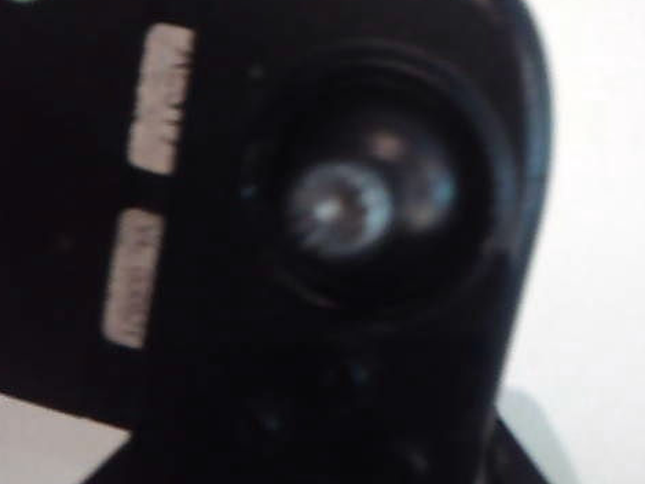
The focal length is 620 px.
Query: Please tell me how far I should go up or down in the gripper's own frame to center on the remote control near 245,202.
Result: Up by 4.1 cm
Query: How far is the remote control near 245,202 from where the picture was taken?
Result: 7.4 cm
